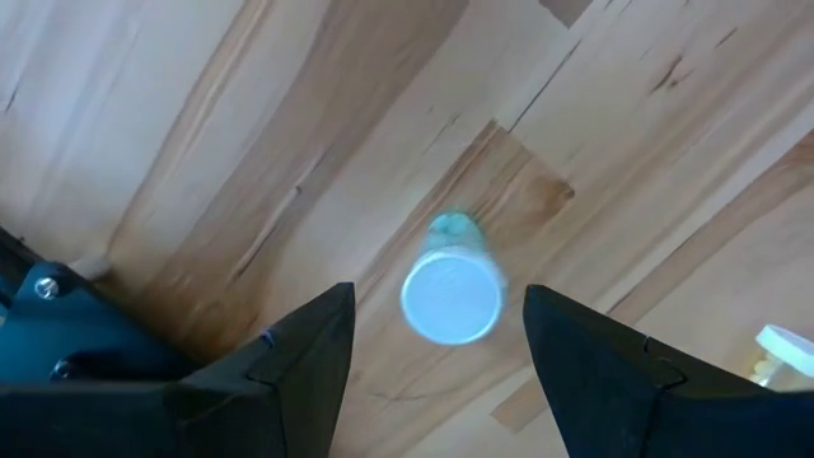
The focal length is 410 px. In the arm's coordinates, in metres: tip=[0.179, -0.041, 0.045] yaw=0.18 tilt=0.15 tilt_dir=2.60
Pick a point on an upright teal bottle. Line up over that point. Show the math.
Upright teal bottle: at (453, 295)
Spot straight below the gripper: (447, 301)
Gap right in the picture ~ 0.001 m
Gap up in the picture ~ 0.002 m
Picture right, in the arm's axes = (cos(yaw), sin(yaw)) = (cos(0.18), sin(0.18)) = (0.984, 0.179)
Picture up, in the arm's axes = (-sin(yaw), cos(yaw)) = (-0.179, 0.984)
Move = gap right * picture right + gap up * picture up = 0.001 * (0.984, 0.179) + 0.002 * (-0.179, 0.984) = (0.001, 0.002) m
Goal = tip + move = (0.179, -0.041) + (0.001, 0.002) = (0.180, -0.039) m
Length of the move = sqrt(0.001**2 + 0.002**2) = 0.002 m
Lined up before the move (within 0.02 m)? 0.002 < 0.02, so yes
